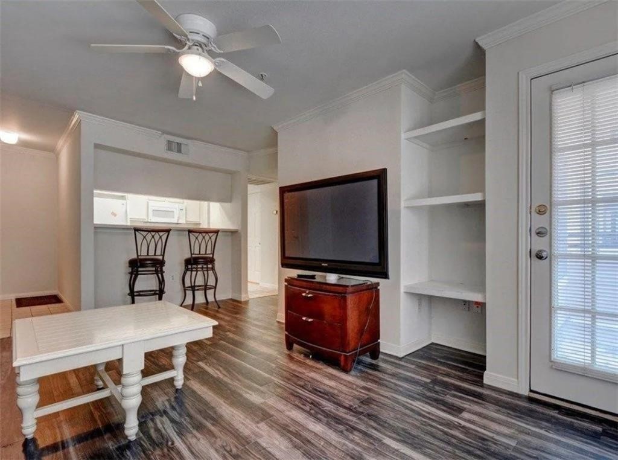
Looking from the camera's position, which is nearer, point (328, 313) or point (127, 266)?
point (328, 313)

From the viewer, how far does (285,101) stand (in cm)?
326

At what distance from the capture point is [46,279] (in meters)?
5.40

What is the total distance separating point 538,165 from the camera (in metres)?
2.04

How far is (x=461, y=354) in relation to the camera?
2.80 meters

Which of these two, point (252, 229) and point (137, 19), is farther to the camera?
point (252, 229)

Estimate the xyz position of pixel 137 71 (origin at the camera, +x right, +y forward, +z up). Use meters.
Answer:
(-1.49, 2.67, 1.38)

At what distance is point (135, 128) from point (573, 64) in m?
4.46

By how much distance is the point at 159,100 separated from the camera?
3246 mm

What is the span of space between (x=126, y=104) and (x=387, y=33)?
9.20 ft

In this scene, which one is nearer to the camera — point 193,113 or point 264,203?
point 193,113

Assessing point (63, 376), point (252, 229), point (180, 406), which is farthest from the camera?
point (252, 229)

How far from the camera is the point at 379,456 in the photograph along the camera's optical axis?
1492mm

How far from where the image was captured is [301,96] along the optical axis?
3.16m

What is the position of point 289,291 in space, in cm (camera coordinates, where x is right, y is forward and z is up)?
(-18, 288, -58)

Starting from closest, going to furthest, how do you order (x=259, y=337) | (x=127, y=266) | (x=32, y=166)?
(x=259, y=337), (x=127, y=266), (x=32, y=166)

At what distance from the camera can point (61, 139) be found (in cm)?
457

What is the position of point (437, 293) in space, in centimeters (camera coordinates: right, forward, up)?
(106, 254, -52)

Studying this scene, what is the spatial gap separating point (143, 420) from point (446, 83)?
355 centimetres

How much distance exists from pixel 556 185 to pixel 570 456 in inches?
59.4

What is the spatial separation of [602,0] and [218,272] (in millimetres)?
5217

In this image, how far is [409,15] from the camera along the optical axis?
6.60 ft

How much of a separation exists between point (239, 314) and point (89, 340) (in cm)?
281
